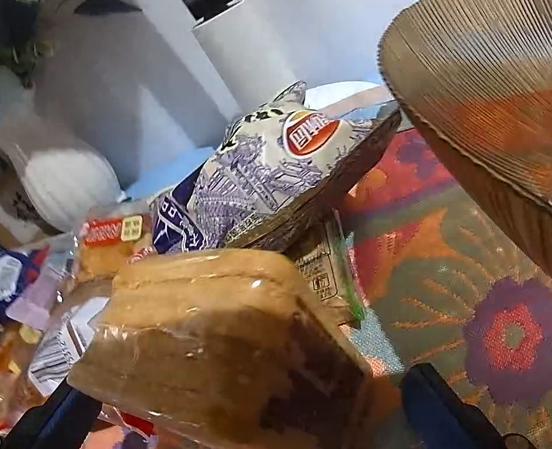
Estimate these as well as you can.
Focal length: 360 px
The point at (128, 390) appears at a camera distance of 6.2 centimetres.
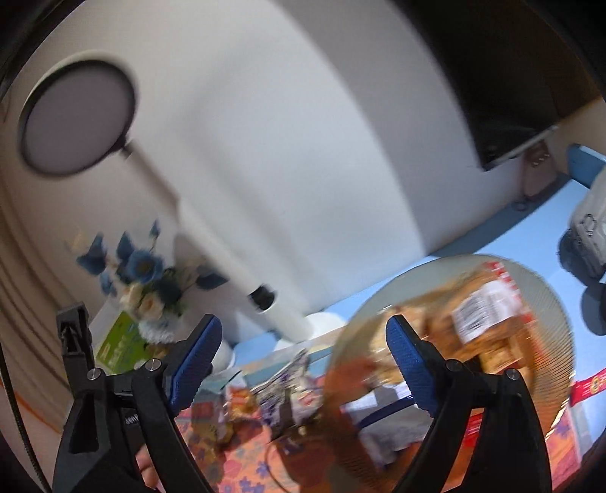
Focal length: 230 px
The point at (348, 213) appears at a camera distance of 33.4 centimetres.
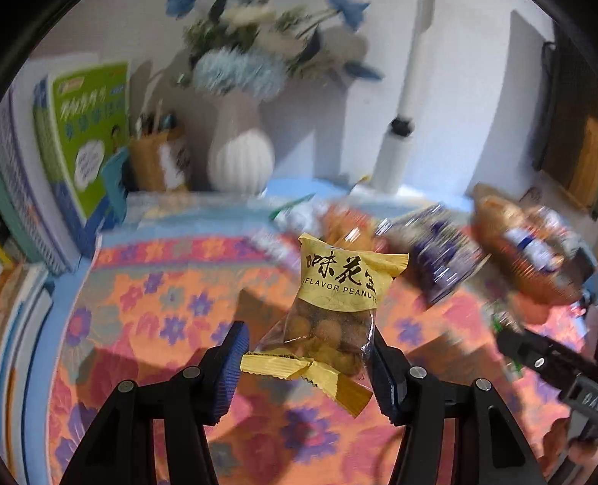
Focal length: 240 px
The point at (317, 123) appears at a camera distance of 34.5 centimetres.
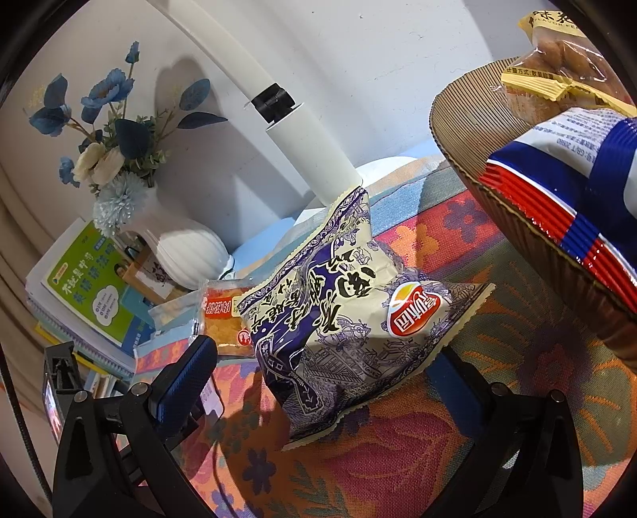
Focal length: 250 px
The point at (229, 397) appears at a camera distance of 16.4 centimetres.
